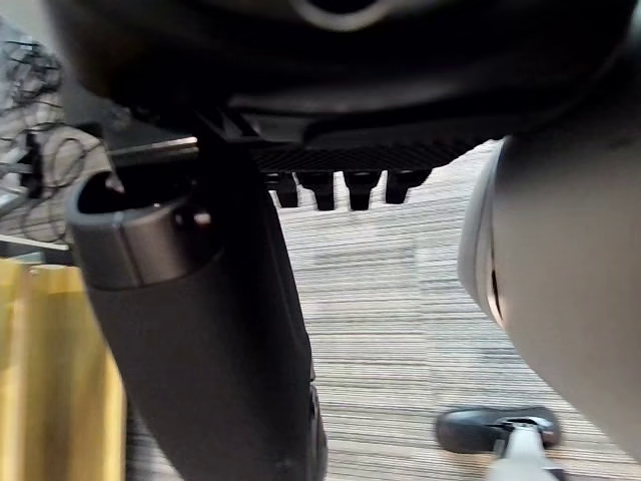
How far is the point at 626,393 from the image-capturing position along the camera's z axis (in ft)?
0.189

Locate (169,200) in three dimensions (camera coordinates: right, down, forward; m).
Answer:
(-0.025, -0.007, 0.047)

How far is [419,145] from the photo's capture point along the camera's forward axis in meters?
0.062

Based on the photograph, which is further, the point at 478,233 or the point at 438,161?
the point at 478,233

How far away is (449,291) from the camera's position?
545 millimetres

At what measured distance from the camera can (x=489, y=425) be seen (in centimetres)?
48.6

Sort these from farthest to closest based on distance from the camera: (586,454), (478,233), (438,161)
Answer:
(586,454) → (478,233) → (438,161)

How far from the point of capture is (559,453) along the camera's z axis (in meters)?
0.461

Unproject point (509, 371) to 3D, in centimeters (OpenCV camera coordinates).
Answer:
(30.0, 21.1, 50.0)

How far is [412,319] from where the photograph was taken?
55.6 cm

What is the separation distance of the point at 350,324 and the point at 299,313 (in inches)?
20.62

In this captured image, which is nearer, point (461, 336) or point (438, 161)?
point (438, 161)

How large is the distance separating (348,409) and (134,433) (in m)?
0.506

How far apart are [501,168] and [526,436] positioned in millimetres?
535

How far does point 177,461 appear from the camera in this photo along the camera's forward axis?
0.064m

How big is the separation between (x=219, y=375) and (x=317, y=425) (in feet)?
0.191

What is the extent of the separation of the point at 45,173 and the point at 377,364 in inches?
42.77

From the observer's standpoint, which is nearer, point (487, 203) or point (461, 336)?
point (487, 203)

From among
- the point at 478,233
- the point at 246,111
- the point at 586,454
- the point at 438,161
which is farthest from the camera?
the point at 586,454

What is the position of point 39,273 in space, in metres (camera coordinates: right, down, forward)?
(-0.479, 0.049, 0.498)

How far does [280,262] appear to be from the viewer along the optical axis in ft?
0.228

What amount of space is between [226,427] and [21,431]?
0.636m

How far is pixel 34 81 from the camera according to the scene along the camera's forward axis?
0.995 metres
